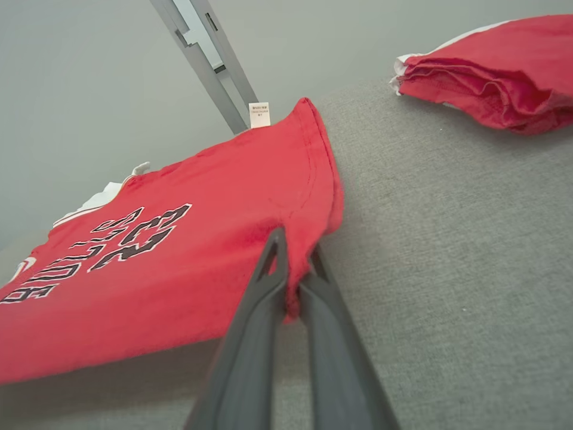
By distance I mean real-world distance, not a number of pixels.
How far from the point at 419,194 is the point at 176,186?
0.836ft

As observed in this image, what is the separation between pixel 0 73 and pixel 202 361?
2.744 ft

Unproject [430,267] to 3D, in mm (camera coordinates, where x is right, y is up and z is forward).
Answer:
(79, -29, 163)

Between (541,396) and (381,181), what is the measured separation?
0.482 ft

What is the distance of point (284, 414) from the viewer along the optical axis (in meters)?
0.147

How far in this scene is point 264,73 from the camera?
65.4 cm

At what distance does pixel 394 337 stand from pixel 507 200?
104 millimetres

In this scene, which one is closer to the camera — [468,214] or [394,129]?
[468,214]

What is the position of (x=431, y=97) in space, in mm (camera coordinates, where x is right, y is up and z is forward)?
(120, 97, 242)

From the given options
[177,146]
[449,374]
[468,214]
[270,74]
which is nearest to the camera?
[449,374]

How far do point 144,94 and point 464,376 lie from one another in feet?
2.510

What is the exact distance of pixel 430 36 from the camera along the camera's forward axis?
623mm

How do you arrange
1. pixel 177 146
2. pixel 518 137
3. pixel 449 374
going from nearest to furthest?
pixel 449 374 < pixel 518 137 < pixel 177 146

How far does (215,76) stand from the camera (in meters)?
0.658

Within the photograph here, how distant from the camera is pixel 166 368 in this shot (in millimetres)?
190

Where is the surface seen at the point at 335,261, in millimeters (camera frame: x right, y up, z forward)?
(31, -30, 190)

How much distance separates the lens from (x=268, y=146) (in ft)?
1.017

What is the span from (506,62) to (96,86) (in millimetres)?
768

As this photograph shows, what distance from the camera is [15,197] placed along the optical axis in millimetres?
835

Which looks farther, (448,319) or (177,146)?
(177,146)

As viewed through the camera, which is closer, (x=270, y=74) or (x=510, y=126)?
(x=510, y=126)

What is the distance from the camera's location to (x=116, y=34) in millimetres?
592

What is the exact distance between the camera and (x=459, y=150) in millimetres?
210
